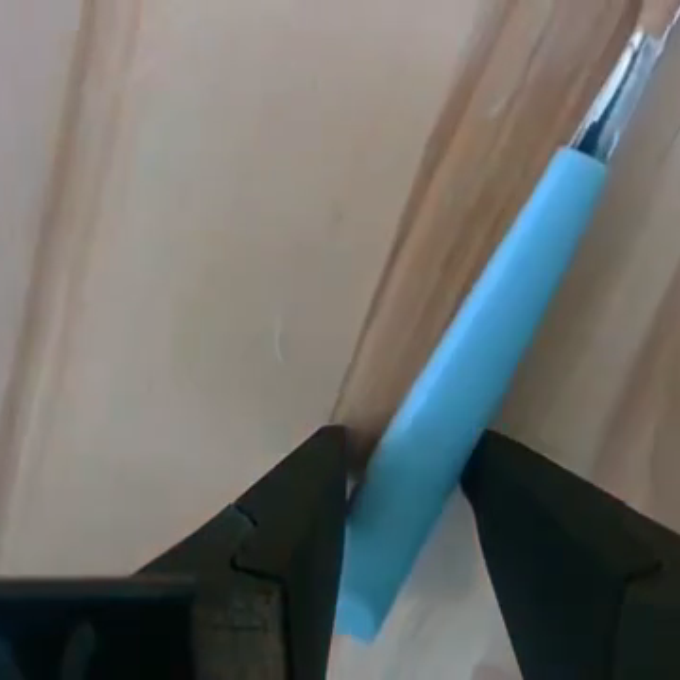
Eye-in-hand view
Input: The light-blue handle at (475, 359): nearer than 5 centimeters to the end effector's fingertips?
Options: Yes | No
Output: Yes
